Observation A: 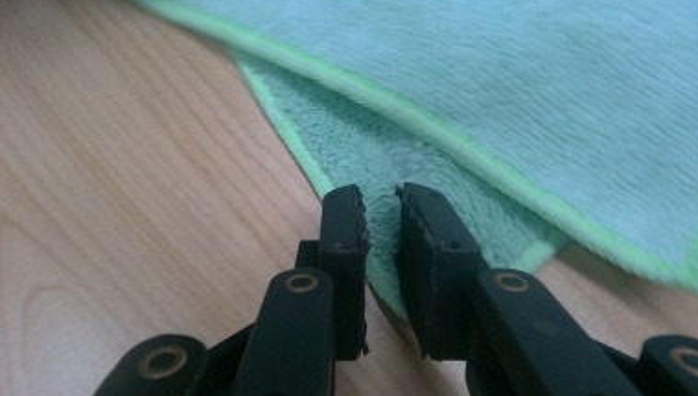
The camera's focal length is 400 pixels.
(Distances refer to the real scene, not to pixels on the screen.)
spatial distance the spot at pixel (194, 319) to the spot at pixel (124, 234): 4 centimeters
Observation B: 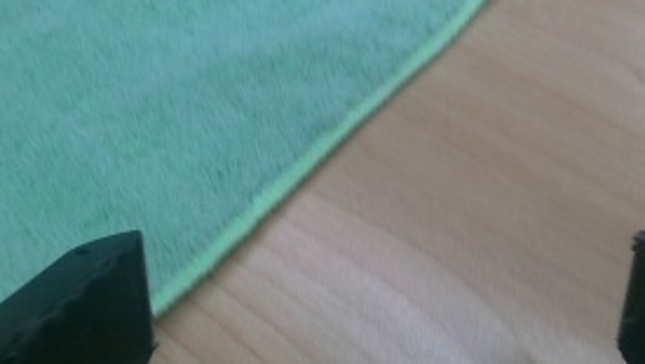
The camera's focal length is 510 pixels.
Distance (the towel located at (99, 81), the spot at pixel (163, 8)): 4 centimeters
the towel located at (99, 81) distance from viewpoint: 19 centimeters
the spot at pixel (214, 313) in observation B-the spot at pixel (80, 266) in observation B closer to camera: The spot at pixel (80, 266) in observation B
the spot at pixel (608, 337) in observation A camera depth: 10 centimeters
